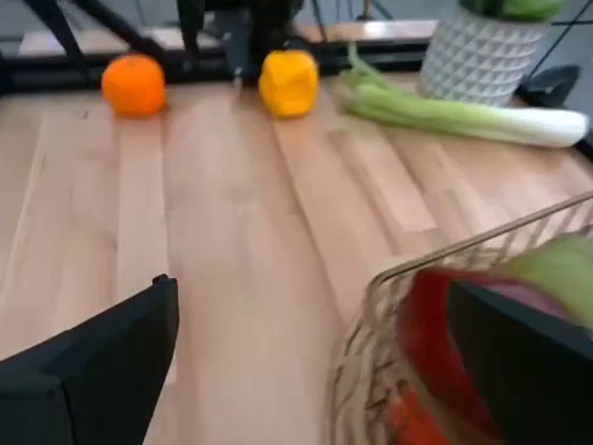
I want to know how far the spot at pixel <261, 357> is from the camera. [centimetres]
Somewhere near 31.1 cm.
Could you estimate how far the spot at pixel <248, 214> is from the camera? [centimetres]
40.8 cm or so.
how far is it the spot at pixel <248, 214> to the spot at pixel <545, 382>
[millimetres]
Estimated: 349 mm.
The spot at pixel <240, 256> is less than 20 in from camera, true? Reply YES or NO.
YES
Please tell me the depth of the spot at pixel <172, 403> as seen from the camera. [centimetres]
28.2 cm.
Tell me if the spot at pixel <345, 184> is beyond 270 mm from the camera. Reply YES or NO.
YES
